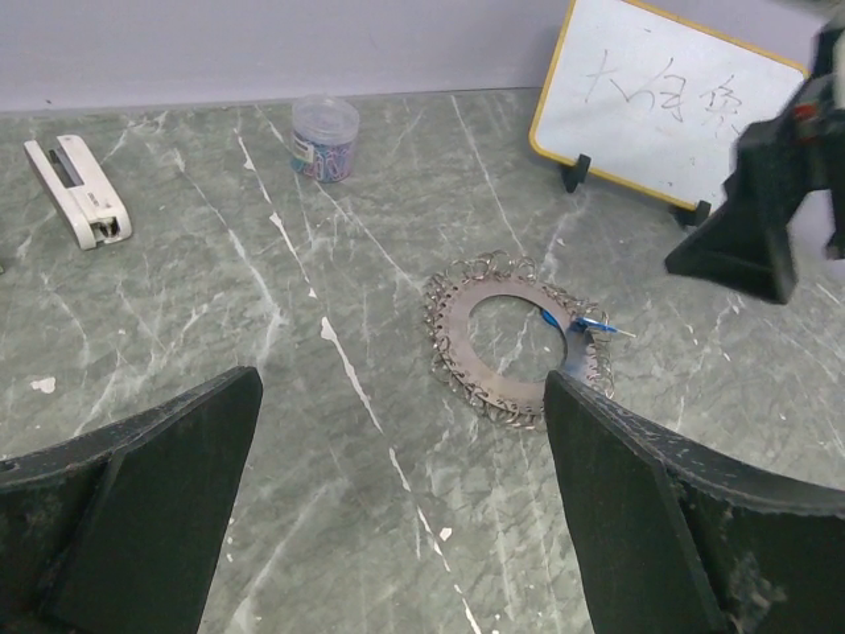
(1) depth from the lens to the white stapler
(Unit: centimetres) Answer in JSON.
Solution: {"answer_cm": 37.7}
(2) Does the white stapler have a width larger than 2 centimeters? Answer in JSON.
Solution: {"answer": true}
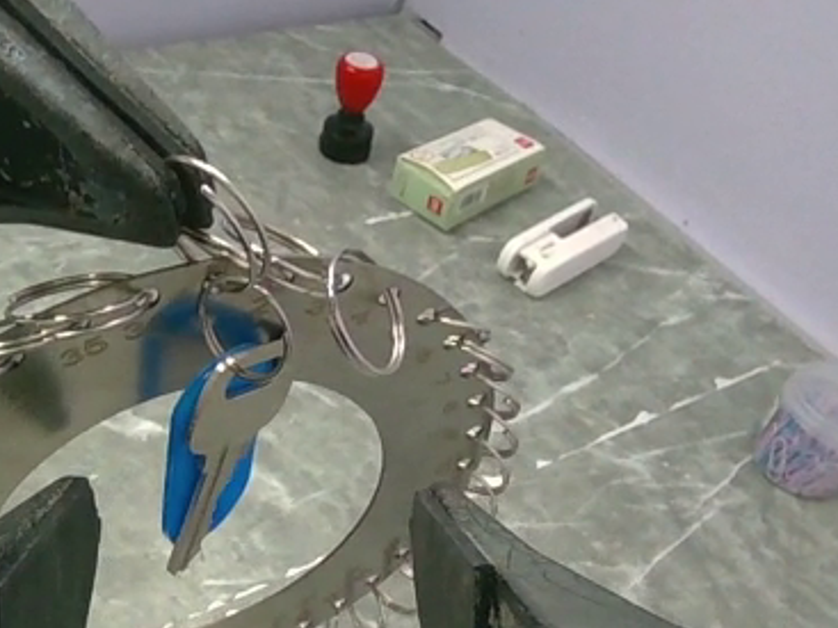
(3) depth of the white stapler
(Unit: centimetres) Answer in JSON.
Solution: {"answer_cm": 60.9}
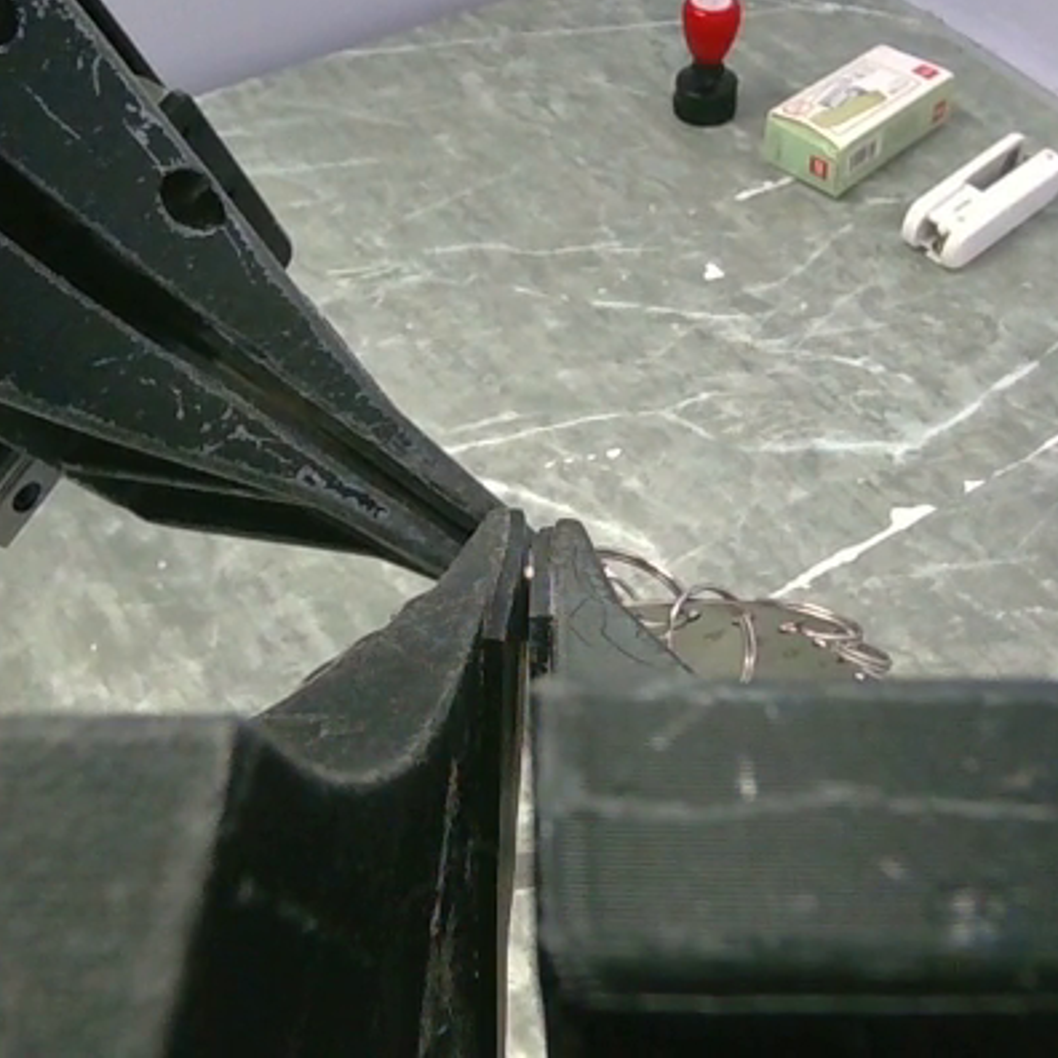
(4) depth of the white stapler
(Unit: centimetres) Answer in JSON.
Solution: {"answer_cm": 56.9}
